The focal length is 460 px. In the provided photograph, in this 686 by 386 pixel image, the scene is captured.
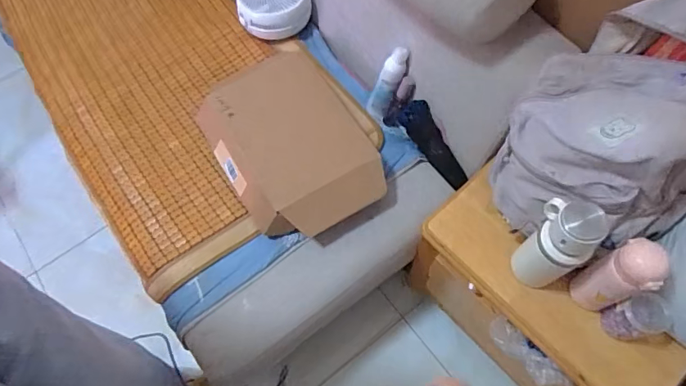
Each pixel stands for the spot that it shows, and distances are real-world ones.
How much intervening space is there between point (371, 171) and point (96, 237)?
1034mm

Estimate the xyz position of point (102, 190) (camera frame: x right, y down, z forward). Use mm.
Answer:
(-586, -7, 1116)

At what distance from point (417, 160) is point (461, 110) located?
0.512ft

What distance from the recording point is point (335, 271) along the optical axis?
997 mm

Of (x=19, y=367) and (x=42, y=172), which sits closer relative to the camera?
(x=19, y=367)

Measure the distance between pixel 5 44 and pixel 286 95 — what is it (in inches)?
45.28

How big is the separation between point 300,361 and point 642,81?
3.549 ft

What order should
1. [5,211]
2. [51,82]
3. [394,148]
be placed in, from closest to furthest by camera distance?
[394,148] < [51,82] < [5,211]

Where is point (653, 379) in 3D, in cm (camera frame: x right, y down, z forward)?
(52.2, 31.3, 76.8)

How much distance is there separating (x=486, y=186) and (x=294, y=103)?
1.583ft

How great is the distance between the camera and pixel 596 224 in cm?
63.4

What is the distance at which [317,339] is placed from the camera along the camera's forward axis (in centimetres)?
135.1

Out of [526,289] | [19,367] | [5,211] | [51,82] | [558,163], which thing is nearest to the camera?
[19,367]

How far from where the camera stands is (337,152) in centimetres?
103.1

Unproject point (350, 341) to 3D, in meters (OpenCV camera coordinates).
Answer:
(0.023, 0.435, 1.340)

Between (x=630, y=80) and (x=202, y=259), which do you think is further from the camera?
(x=202, y=259)

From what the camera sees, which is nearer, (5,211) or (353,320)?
(353,320)

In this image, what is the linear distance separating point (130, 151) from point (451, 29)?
0.814 m

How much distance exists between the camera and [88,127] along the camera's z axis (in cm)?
118.0

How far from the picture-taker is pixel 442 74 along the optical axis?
1.060m

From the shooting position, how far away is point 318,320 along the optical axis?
100.6 cm

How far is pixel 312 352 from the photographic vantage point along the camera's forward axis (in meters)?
1.343

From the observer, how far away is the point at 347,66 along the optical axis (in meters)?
1.234
